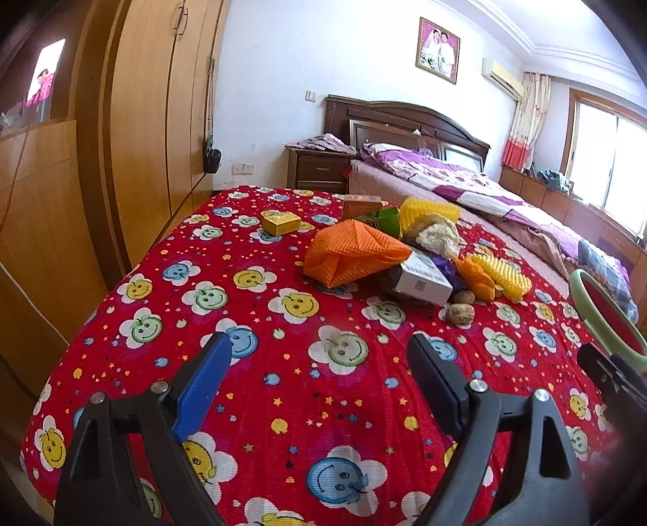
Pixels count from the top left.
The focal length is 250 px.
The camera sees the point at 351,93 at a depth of 1.739 metres.
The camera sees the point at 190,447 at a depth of 0.087 metres.
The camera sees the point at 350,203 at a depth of 0.292 metres.
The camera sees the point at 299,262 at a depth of 0.246 metres.
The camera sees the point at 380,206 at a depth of 0.287 metres.
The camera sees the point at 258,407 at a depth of 0.117 metres.
